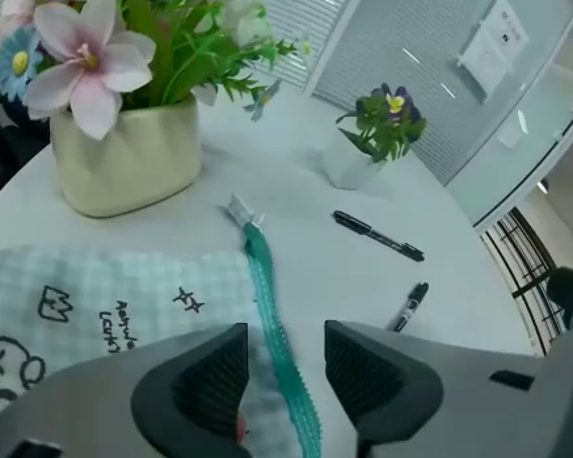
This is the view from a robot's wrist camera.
> What distance separates the surface at x=151, y=169 from the camera?
12.2 centimetres.
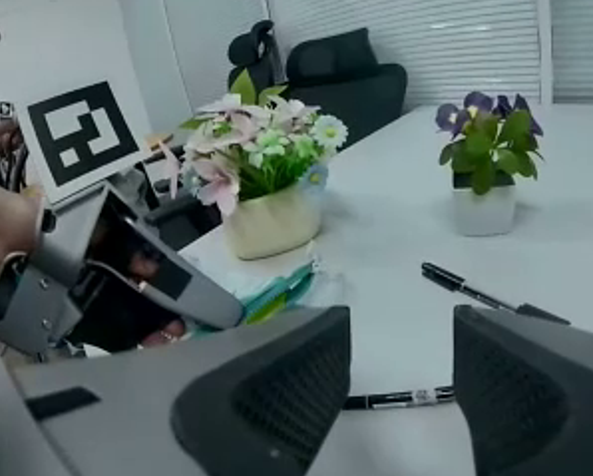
> What distance separates the surface at x=530, y=190 from the camera?
31.9 centimetres.
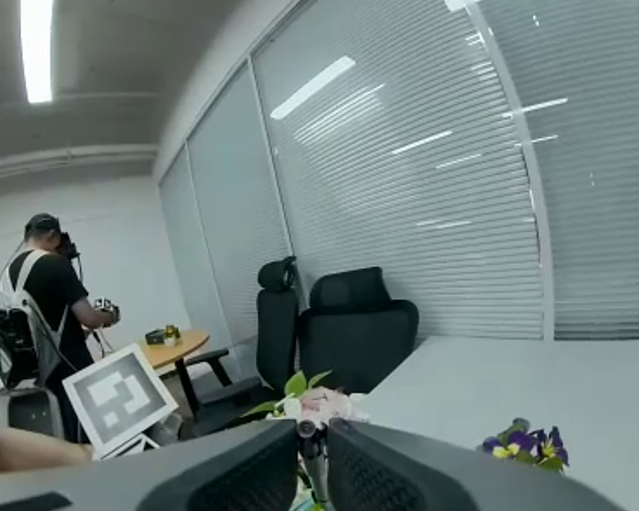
> What distance separates the surface at x=458, y=369 from the camera?
63.2 centimetres.
